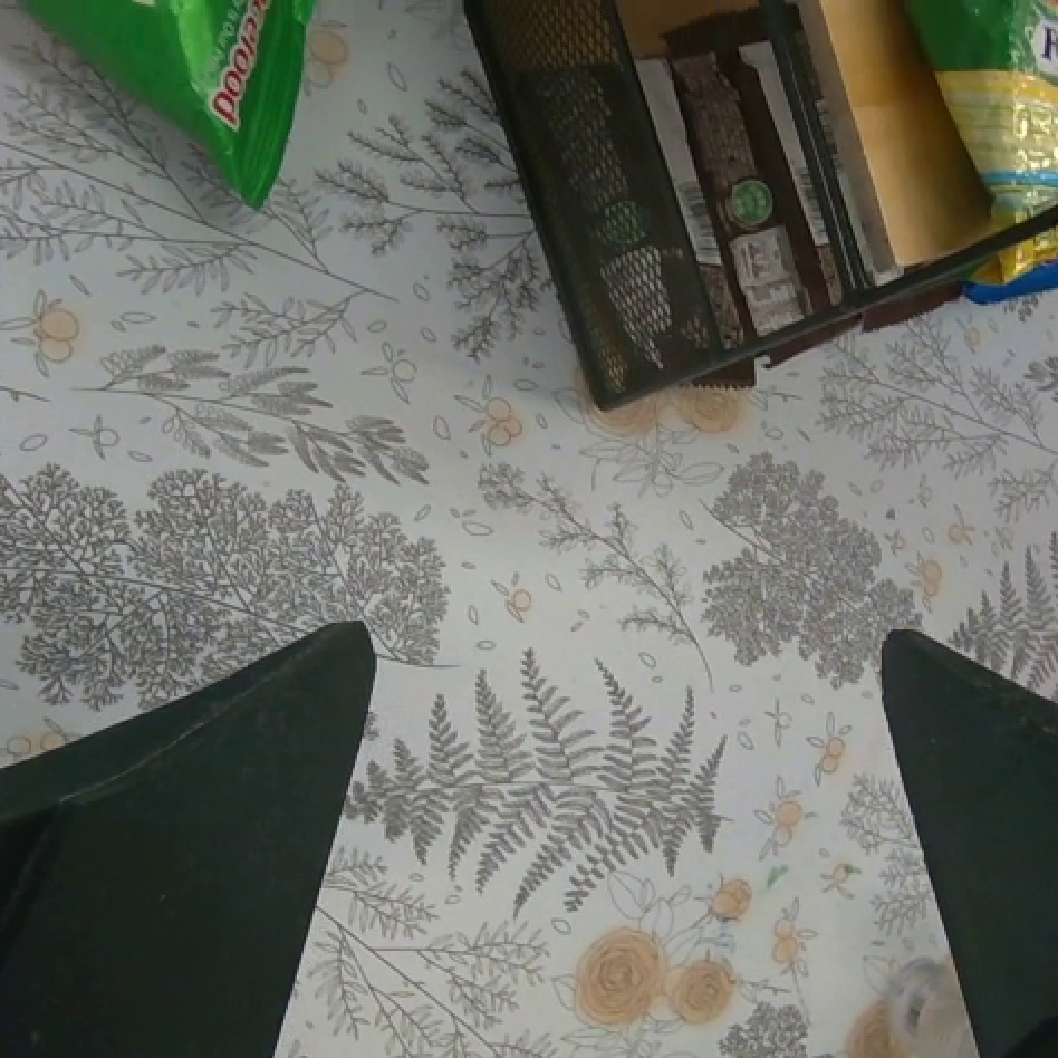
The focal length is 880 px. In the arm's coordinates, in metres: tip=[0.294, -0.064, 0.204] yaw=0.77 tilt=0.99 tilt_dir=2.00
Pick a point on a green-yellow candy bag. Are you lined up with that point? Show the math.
Green-yellow candy bag: pixel (215, 65)
Spot straight below the gripper: (398, 608)
Error right in the image ≈ -0.065 m
Error up in the image ≈ 0.153 m
Image right, in the arm's axes = (cos(yaw), sin(yaw)) = (cos(0.77), sin(0.77)) = (0.718, 0.696)
Image up, in the arm's axes = (-sin(yaw), cos(yaw)) = (-0.696, 0.718)
Move = error right × image right + error up × image up = -0.065 × (0.718, 0.696) + 0.153 × (-0.696, 0.718) = (-0.153, 0.065) m
New position = tip + move = (0.294, -0.064) + (-0.153, 0.065) = (0.141, 0.001) m
Length of the move = √((-0.153)² + 0.065²) = 0.166 m
Lined up (within 0.02 m)? 0.166 ≥ 0.02, so no
